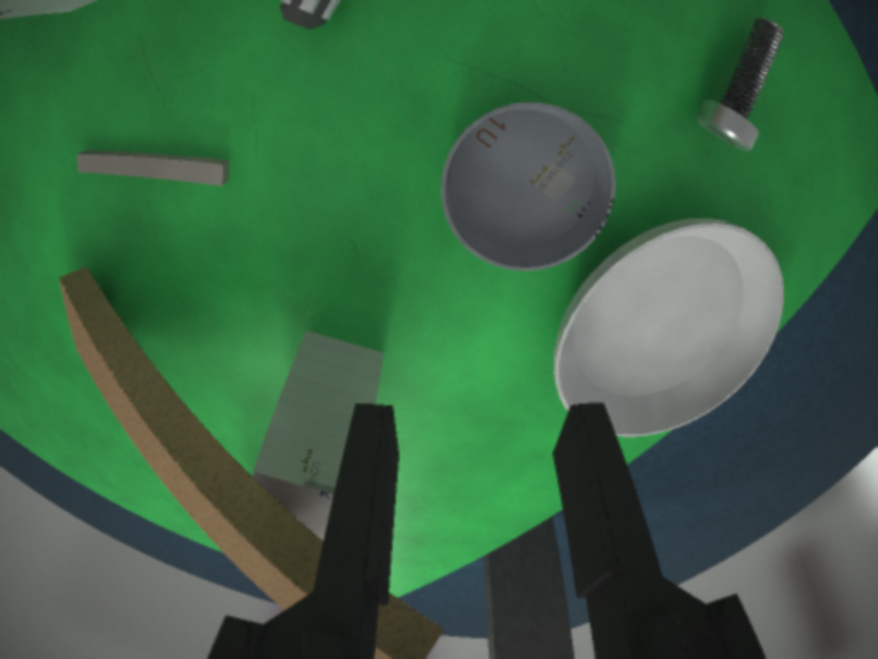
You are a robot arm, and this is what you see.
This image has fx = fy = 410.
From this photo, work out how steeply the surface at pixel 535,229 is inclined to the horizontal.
0 degrees.
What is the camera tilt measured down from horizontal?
53 degrees.
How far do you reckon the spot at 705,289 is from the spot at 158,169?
0.230 m.
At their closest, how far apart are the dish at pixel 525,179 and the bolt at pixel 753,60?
0.039 m.
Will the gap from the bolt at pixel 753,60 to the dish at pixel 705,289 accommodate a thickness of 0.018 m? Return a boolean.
True
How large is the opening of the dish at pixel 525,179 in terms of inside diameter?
0.055 m.
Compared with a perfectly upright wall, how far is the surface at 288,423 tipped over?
0 degrees.
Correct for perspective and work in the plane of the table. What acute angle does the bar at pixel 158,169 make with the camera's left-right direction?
14 degrees.
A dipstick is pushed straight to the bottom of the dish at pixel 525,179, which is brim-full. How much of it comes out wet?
0.012 m.
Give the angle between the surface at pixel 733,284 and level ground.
0 degrees.
